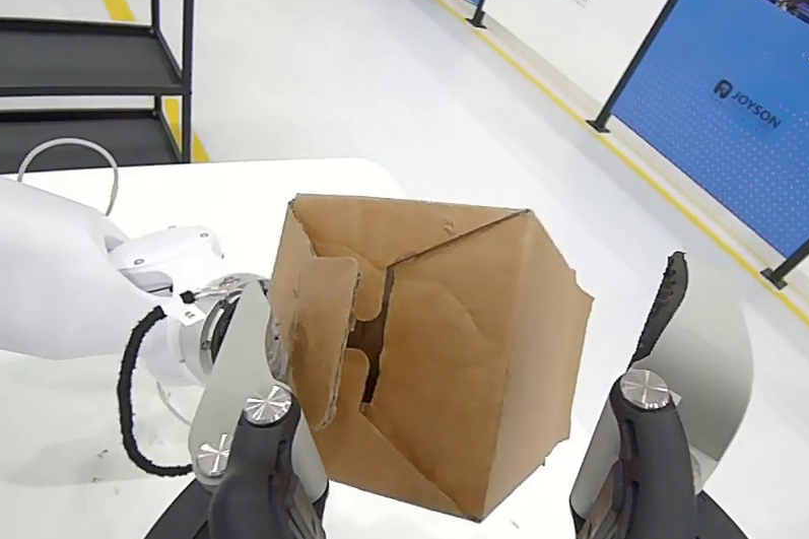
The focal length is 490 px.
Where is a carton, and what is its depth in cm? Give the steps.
Pixel: (433, 329)
Edges: (396, 499), (446, 205)
Size in the image = √((446 − 396)² + (499 − 205)²) = 298 px
True size ≈ 8.1 cm
Depth = focal length × true size / size in the image = 490 × 8.1 / 298 = 13.3 cm
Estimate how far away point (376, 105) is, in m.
2.131
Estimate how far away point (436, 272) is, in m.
0.133
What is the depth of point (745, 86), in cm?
242.7
